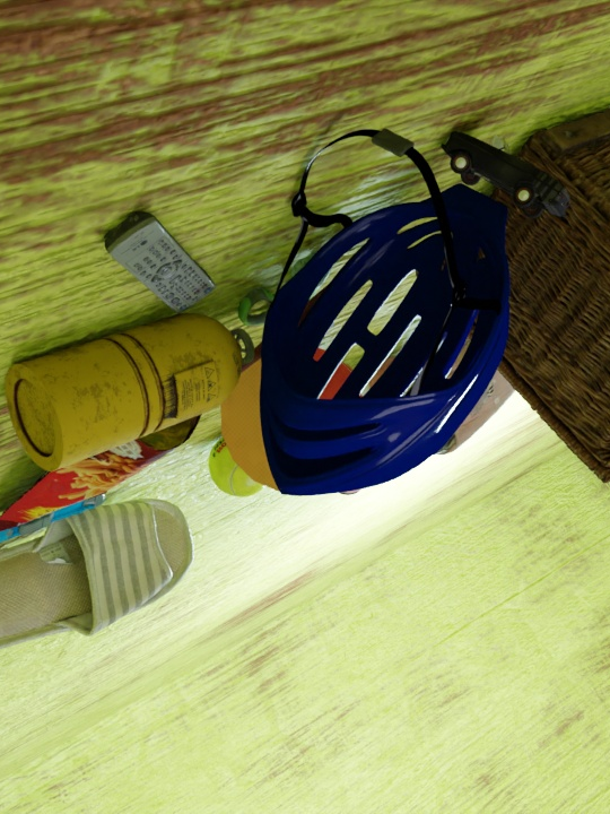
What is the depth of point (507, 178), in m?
0.682
